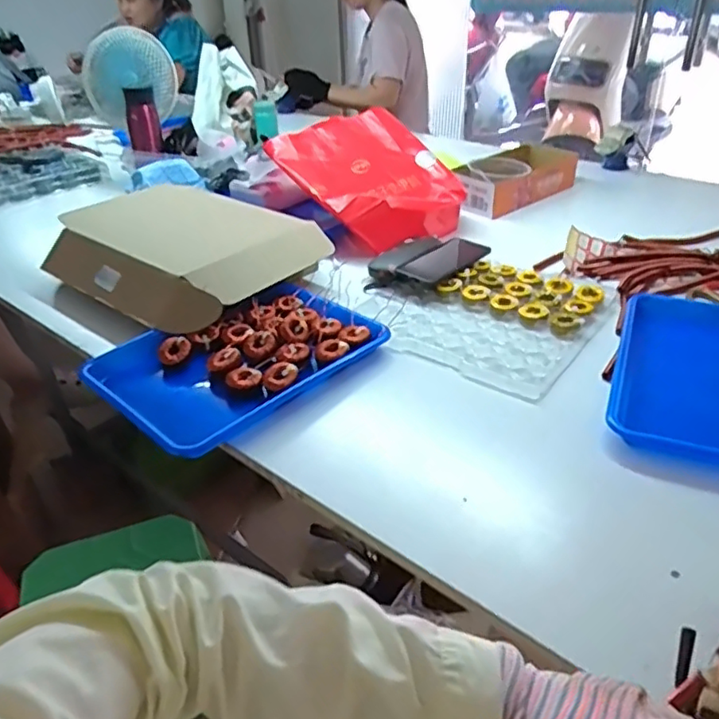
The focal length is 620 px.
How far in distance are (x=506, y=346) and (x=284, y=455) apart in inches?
12.87

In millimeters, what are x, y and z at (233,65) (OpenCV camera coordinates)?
(-308, -718, 1512)

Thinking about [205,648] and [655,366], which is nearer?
[205,648]

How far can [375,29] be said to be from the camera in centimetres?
193.8

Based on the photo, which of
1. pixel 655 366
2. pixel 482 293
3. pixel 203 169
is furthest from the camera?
pixel 203 169

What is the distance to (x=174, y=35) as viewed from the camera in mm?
2207

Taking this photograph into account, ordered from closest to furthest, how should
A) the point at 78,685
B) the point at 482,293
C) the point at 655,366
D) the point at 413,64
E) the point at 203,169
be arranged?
the point at 78,685 < the point at 655,366 < the point at 482,293 < the point at 203,169 < the point at 413,64

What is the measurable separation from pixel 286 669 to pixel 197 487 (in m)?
1.43

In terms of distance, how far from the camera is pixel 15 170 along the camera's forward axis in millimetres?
1502

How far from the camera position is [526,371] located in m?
0.77

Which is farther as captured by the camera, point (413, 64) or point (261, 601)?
point (413, 64)

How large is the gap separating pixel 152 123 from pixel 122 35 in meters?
0.20

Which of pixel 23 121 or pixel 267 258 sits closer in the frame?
pixel 267 258

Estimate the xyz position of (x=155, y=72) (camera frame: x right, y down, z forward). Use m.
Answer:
(-0.459, -0.645, 1.392)

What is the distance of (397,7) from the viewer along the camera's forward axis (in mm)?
1890

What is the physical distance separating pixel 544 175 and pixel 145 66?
90.7 centimetres

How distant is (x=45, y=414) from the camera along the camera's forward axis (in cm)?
163.7

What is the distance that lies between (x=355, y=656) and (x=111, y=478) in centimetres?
150.8

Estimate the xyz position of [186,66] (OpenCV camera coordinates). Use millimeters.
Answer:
(-639, -1083, 2286)

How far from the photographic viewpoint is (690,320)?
82.5cm

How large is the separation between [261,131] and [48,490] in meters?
1.09

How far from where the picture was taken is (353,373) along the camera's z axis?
78.6 centimetres

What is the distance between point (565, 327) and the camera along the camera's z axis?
833mm
